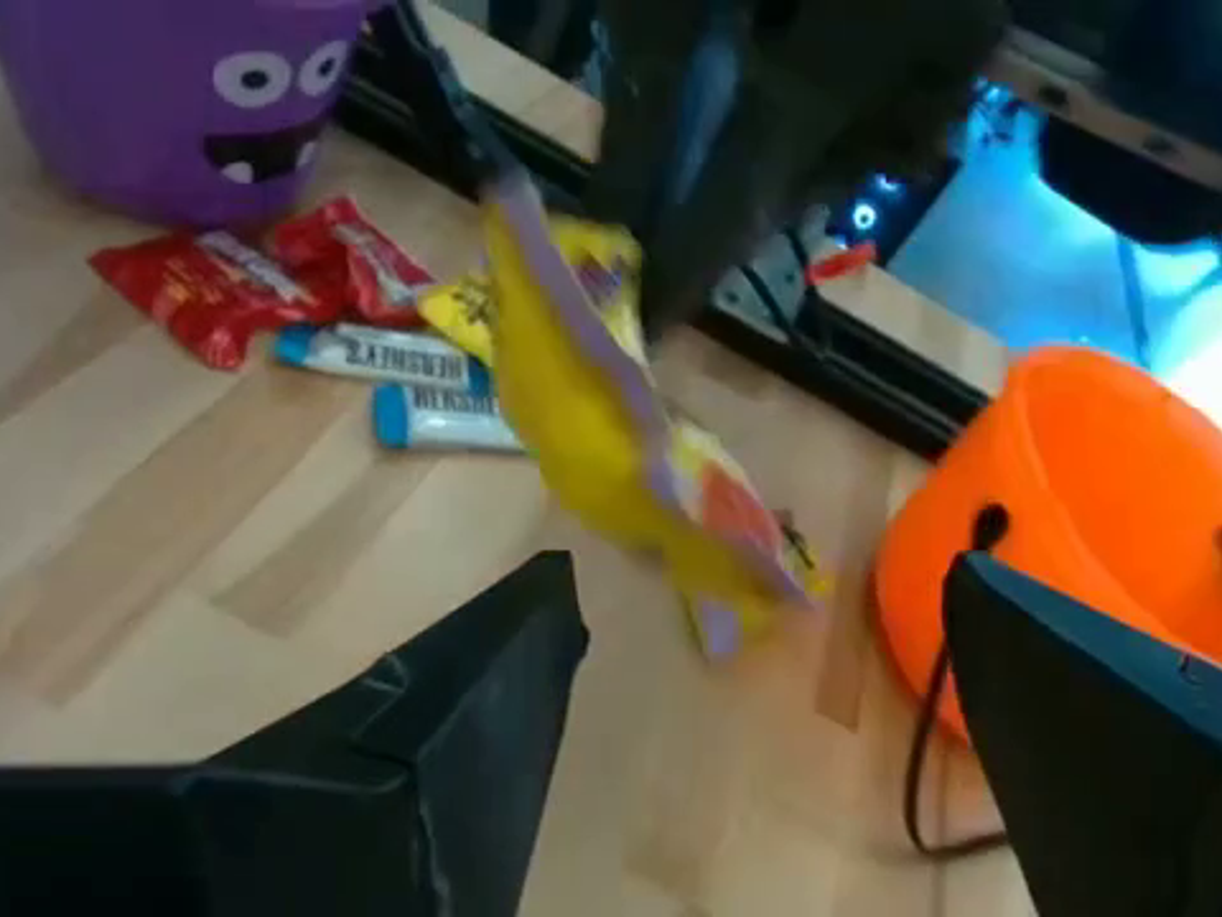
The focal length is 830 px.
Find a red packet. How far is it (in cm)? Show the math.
Position in the image: (332, 245)
Edge pixels: (303, 217), (416, 326)
Span in the image = sqrt((416 - 303)^2 + (326 - 217)^2) = 157 px
Physical span ≈ 7.6 cm
Distance = focal length * physical span / span in the image = 830 * 7.6 / 157 = 40.2 cm
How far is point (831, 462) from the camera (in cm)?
47.6
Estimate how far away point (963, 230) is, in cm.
298.4
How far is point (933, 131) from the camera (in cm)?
14.4
